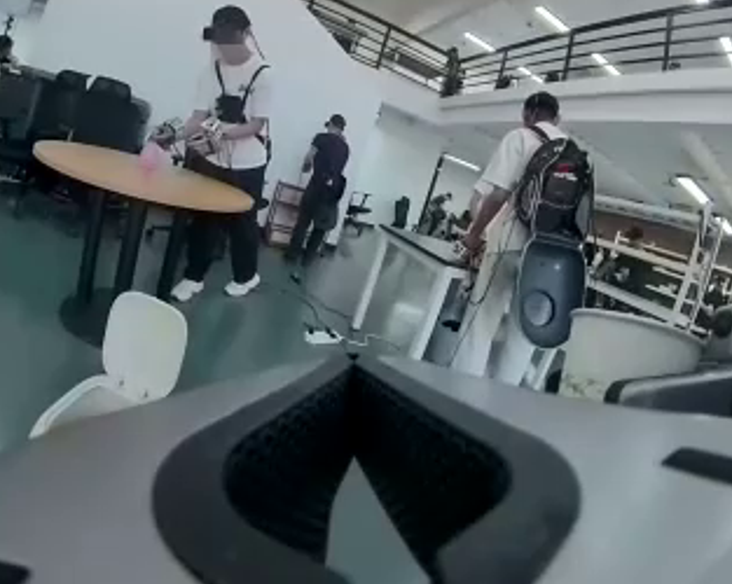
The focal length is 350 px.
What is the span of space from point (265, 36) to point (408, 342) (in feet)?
10.790

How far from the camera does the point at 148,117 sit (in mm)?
2603

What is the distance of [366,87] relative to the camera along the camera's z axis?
11.579ft

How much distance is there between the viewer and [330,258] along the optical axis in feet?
13.269

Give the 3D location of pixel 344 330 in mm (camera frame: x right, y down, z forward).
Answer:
(-140, 262, 2429)

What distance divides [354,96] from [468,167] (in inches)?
189.55

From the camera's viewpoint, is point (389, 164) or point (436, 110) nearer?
point (436, 110)

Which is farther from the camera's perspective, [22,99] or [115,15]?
[115,15]

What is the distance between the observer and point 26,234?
1.716 meters

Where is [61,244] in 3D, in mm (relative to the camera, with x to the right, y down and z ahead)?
(-1957, -192, 1845)

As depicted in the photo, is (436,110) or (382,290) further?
(436,110)

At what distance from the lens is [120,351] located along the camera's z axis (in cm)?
71.5

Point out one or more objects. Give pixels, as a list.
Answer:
- round wooden table (139, 181)

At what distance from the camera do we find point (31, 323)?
120.3 cm

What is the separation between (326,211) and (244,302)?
1.665 meters

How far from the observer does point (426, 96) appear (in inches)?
205.92

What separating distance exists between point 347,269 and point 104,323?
8.627ft

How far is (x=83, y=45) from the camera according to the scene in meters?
2.297
